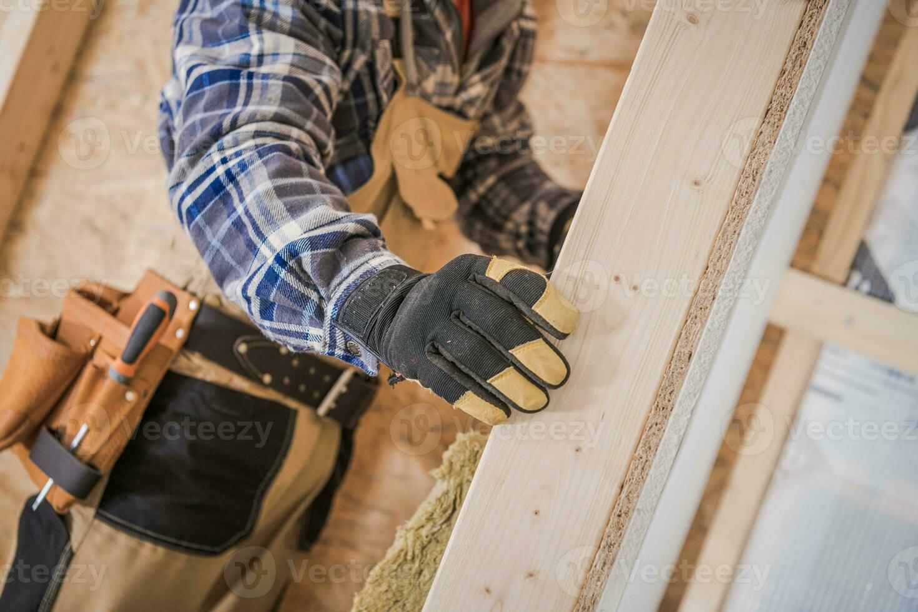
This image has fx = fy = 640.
Prompt: Estimate the camera's range to the black and tan work glove at (467, 332). (Unit: cm) Round it.
Response: 47 cm.

Prompt: From this vantage point, how far off is the glove cuff at (375, 305), in cm? Round it.
Response: 50 cm.

Prompt: depth of the screwdriver
(Unit: cm) Round it.
Response: 67 cm.

Prompt: The point at (222, 362) or the shirt cuff at (338, 298), farther from camera?
Response: The point at (222, 362).

Prompt: Given the point at (682, 100) and the point at (69, 198), return the one closer to the camera.
Response: The point at (682, 100).

Prompt: Estimate the distance between the camera and the point at (423, 351). (Unit: cm) Round it.
Response: 48 cm.

Prompt: In the actual world, the black and tan work glove at (467, 332) is how far from the glove cuff at (375, 305), in cm? Round it.
Response: 8 cm.

Prompt: Distance between the shirt cuff at (338, 298) and the screwdriver at (130, 357) please
(Unit: cm) Round it.
Response: 31 cm.

